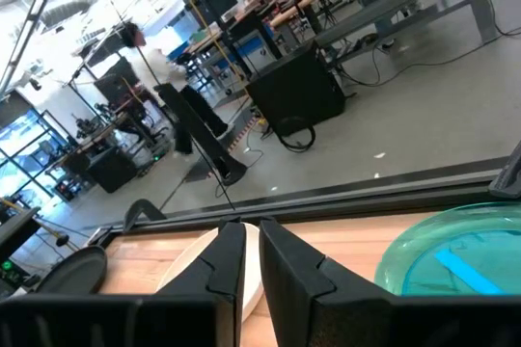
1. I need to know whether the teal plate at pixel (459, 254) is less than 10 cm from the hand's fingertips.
no
